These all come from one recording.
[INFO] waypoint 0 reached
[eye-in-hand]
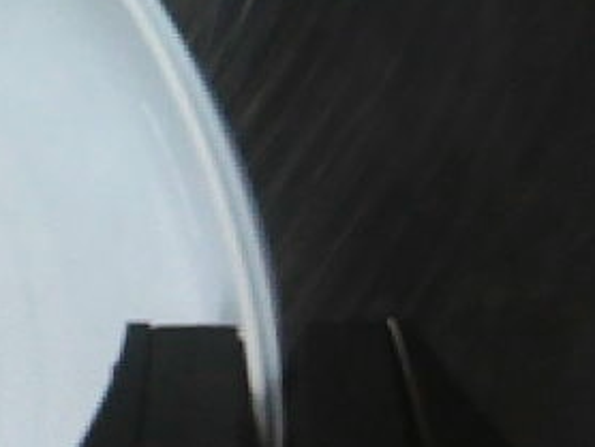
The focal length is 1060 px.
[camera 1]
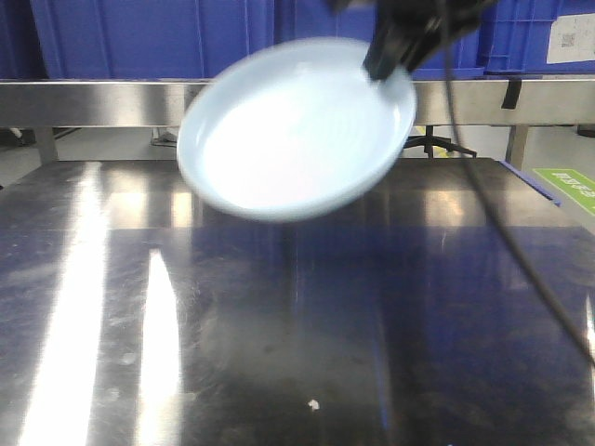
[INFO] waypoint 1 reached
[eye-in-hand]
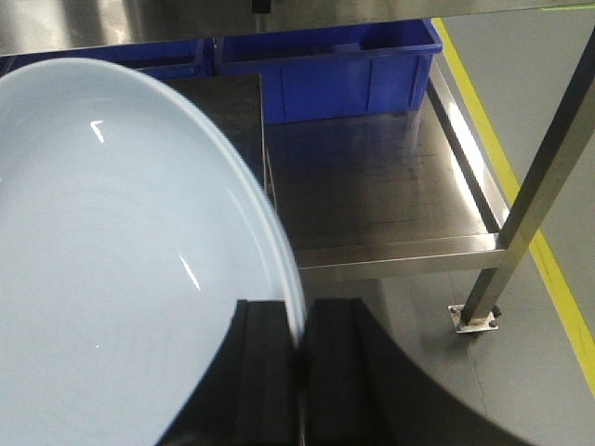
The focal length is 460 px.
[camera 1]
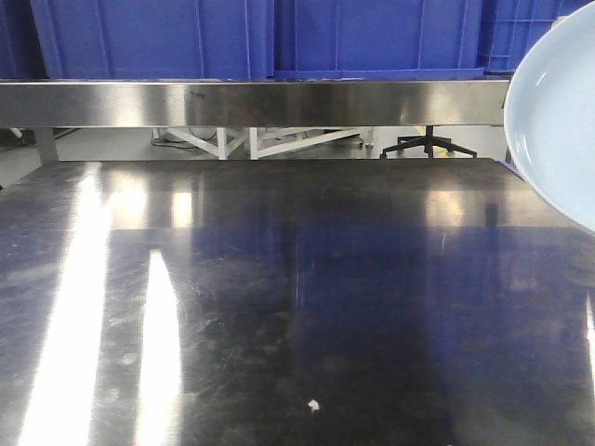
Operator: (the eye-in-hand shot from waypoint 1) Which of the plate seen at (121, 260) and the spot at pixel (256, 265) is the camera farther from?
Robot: The plate seen at (121, 260) is further.
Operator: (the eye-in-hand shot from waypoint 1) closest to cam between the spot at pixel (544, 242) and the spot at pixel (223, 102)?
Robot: The spot at pixel (223, 102), it seems.
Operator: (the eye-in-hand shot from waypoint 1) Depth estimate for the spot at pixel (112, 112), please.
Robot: Roughly 16.1 cm from the viewpoint.
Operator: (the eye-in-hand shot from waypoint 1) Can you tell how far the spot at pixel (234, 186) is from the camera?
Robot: About 14.2 cm.
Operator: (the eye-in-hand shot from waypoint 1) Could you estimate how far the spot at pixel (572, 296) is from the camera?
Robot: That's 122.5 cm.
